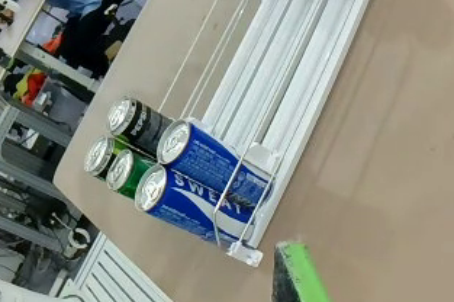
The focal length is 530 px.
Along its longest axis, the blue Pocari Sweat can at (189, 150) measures 13 cm.
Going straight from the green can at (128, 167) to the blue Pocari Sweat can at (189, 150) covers 10 cm.
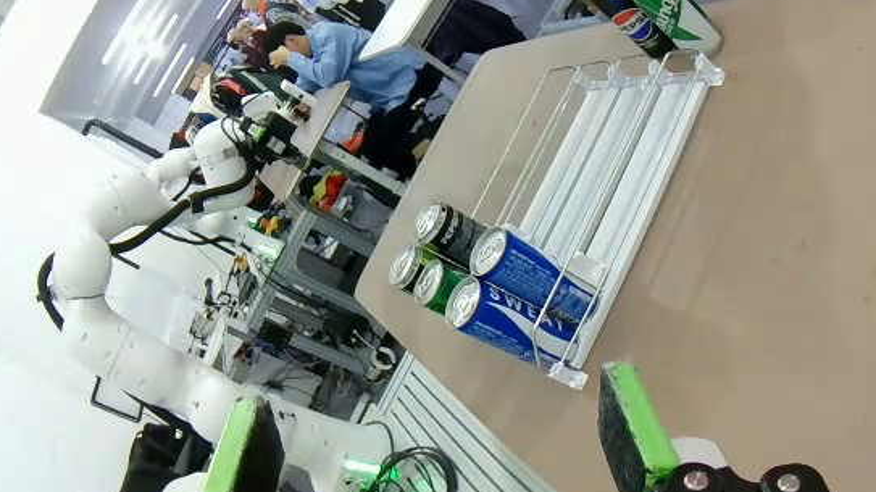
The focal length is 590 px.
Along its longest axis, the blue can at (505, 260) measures 13 cm.
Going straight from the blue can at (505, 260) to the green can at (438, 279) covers 10 cm.
